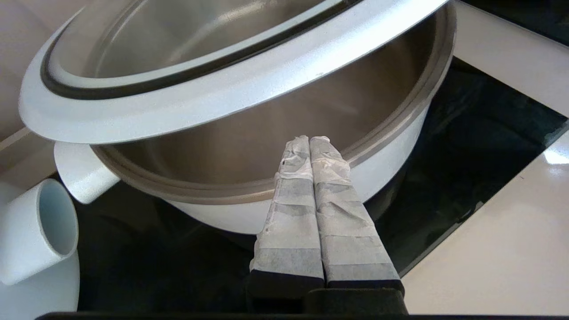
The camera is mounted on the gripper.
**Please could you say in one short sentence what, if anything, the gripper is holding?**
The gripper doesn't appear to be holding anything.

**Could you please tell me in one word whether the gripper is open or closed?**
Closed

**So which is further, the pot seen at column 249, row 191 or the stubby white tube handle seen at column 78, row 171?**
The stubby white tube handle.

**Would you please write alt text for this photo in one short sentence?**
A white pot with its lid tilted on top sits on a glossy black surface, with taped gripper fingers in front.

